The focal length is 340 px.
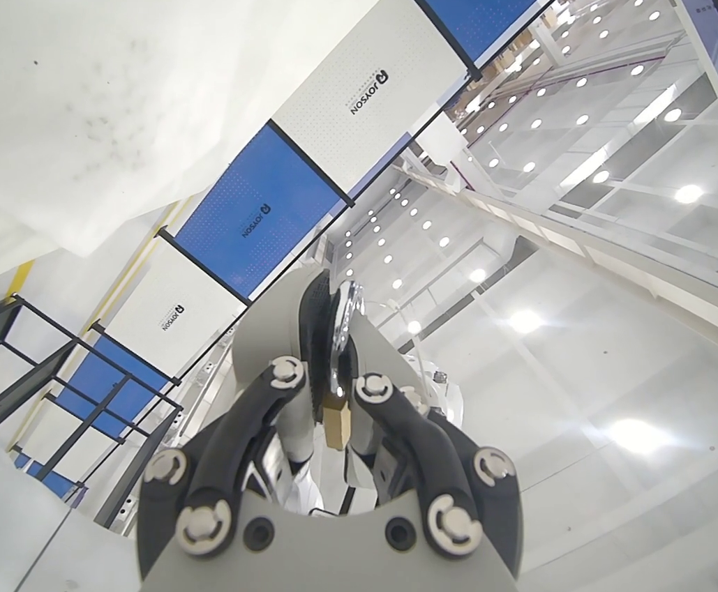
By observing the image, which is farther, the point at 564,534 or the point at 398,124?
the point at 564,534

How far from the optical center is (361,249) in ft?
40.992

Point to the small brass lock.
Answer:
(333, 422)

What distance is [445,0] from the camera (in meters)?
2.416

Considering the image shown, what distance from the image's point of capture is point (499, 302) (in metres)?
9.436

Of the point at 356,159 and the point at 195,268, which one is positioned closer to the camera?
the point at 356,159

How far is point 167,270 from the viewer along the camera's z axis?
11.720 feet

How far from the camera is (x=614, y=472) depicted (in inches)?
245.59

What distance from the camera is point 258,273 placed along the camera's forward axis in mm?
3528

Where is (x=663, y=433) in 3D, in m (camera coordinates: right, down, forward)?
(5.472, 2.456, 5.882)

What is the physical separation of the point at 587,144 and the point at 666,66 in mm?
2655

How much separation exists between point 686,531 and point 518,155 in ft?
32.300

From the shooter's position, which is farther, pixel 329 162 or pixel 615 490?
pixel 615 490

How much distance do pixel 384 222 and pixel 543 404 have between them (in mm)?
7877

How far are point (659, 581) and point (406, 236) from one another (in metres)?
10.068

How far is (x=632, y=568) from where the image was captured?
5353 mm

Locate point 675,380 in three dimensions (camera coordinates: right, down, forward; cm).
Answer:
(580.9, 154.1, 606.6)

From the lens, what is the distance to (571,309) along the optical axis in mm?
8130
